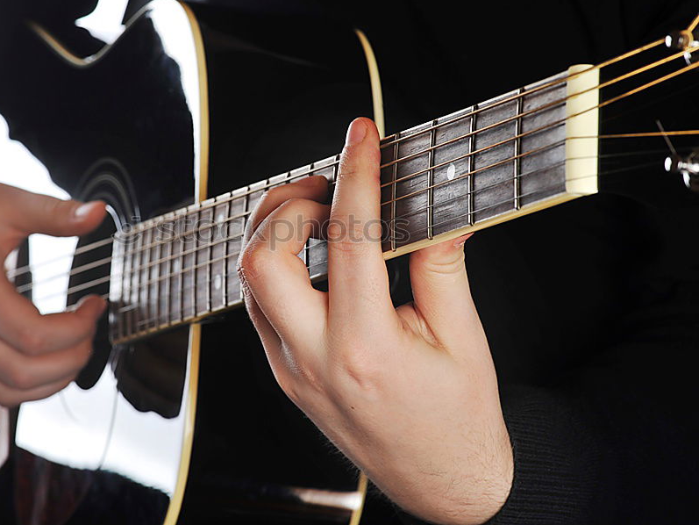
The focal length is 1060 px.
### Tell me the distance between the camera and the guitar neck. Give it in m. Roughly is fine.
0.79 m

